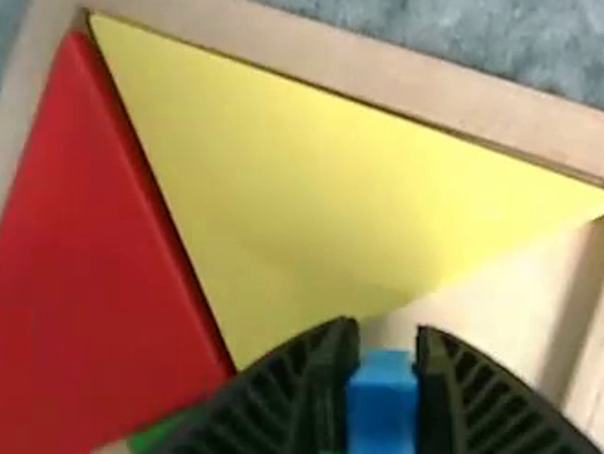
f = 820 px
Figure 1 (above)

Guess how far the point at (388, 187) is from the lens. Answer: about 13.5 cm
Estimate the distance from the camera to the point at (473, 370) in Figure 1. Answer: about 11.1 cm
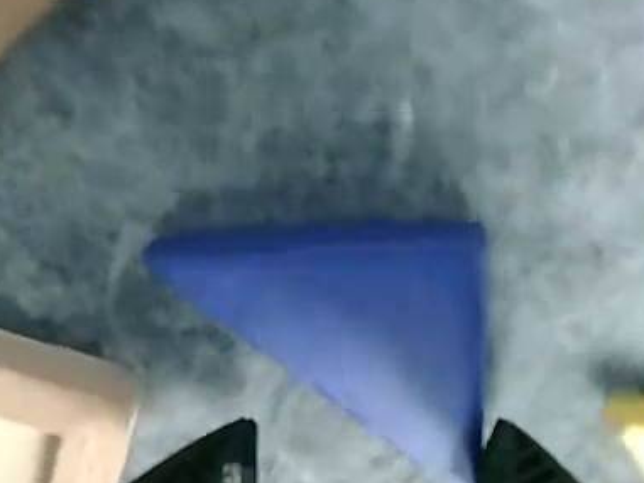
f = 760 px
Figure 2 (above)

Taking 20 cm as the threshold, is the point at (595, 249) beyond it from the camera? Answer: no
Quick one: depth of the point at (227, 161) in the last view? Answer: about 10.9 cm
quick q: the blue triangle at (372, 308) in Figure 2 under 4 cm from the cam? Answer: no
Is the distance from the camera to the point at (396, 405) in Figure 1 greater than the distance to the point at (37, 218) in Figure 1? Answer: no
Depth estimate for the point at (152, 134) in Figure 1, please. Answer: about 14.6 cm
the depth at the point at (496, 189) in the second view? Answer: about 10.9 cm
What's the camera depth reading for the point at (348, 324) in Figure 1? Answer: about 12.6 cm
